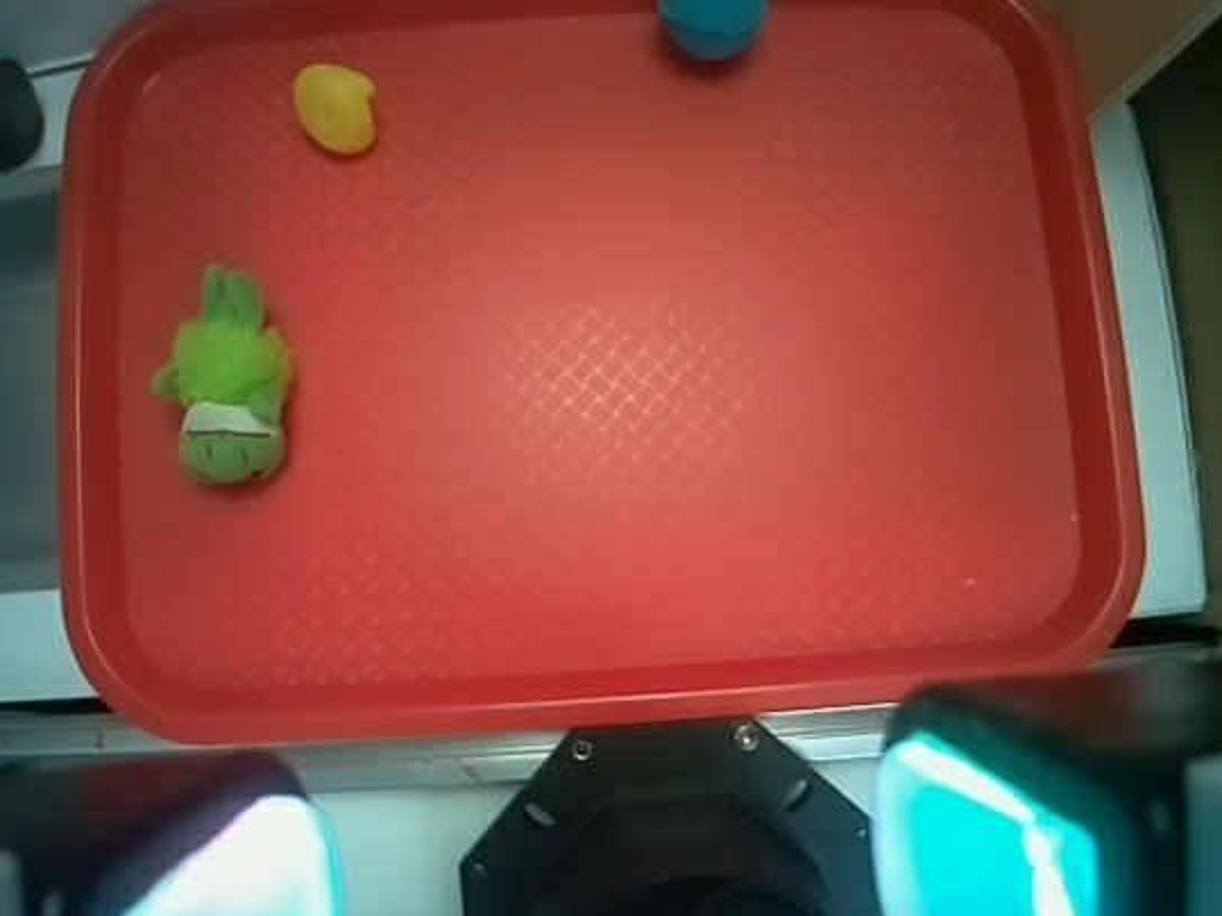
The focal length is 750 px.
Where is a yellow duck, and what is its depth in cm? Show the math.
Pixel: (336, 107)
Opposite edges: (334, 64), (334, 153)
Size in pixels = 153 - 64 = 89 px
Actual size ≈ 3.2 cm
Distance = focal length × actual size / size in pixels = 750 × 3.2 / 89 = 27.0 cm
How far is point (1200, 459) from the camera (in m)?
0.291
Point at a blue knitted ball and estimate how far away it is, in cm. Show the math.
Pixel: (715, 12)
Opposite edges: (663, 20), (765, 20)
Size in pixels = 765 - 663 = 102 px
Actual size ≈ 3.9 cm
Distance = focal length × actual size / size in pixels = 750 × 3.9 / 102 = 28.7 cm
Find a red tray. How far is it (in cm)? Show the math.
Pixel: (674, 386)
Opposite edges: (65, 369), (1113, 320)
Size in pixels = √((1113 - 65)² + (369 - 320)²) = 1049 px
Actual size ≈ 40.5 cm
Distance = focal length × actual size / size in pixels = 750 × 40.5 / 1049 = 29.0 cm
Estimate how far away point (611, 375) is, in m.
0.287
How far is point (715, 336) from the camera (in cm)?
28.9
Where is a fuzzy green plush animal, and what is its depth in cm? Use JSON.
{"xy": [227, 400], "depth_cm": 25.5}
